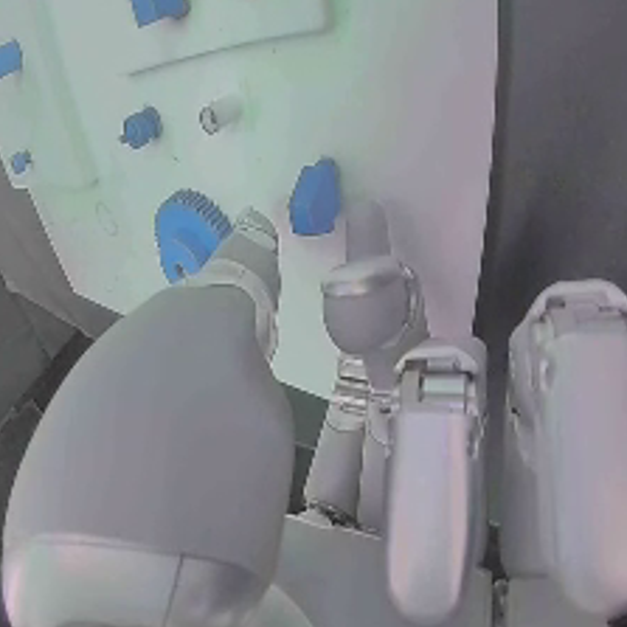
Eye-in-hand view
[request] Tell me the distance from the camera to the point at x=46, y=335. Answer in cm. Answer in JSON.
[reply] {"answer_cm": 101.3}
[request] I'd like the distance from the camera to the point at x=293, y=237. Answer in cm. Answer in JSON.
[reply] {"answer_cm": 17.3}
[request] How far away from the viewer does the point at x=102, y=254 sit (cm)? Answer in JSON.
[reply] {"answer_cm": 26.6}
[request] depth of the point at x=46, y=150
Answer in cm. Answer in JSON.
[reply] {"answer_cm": 21.4}
